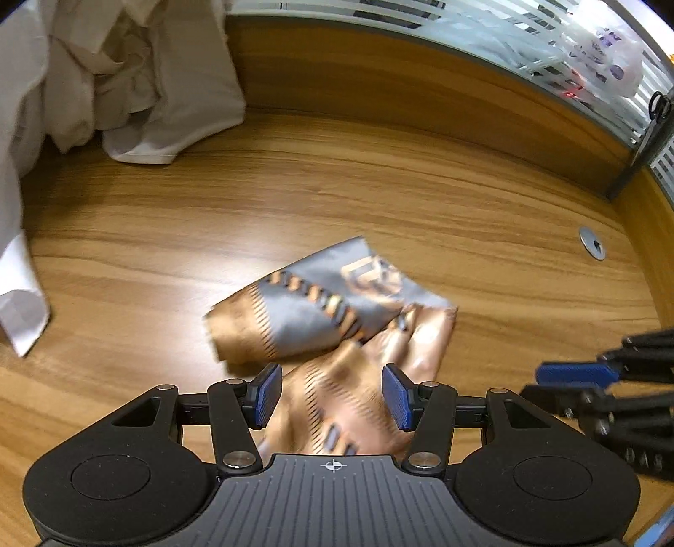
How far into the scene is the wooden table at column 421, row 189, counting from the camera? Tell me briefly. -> The depth is 0.308 m.
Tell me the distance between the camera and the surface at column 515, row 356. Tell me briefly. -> 0.232 m, roughly.
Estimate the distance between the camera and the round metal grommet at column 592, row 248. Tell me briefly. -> 0.325 m from the camera.
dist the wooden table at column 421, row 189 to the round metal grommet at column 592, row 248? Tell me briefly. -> My estimate is 0.267 m.
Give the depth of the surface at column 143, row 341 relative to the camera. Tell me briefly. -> The surface at column 143, row 341 sits about 0.193 m away.
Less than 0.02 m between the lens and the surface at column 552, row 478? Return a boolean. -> false
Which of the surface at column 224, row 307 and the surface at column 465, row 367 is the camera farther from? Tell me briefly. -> The surface at column 465, row 367, I'd say.
